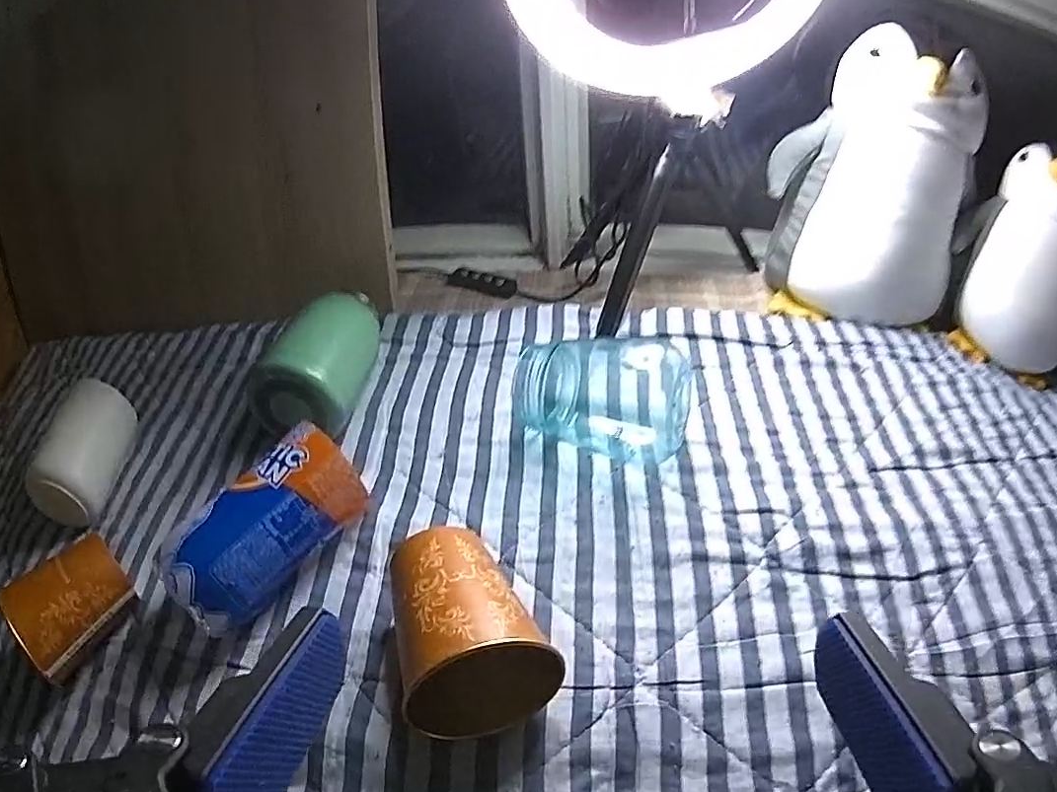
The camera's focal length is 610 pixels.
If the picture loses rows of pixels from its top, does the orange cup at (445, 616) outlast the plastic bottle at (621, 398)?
yes
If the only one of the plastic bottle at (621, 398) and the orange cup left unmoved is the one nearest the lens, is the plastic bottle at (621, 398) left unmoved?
no
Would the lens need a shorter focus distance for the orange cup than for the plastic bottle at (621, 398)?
yes
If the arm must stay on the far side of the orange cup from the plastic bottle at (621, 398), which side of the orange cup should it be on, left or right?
left
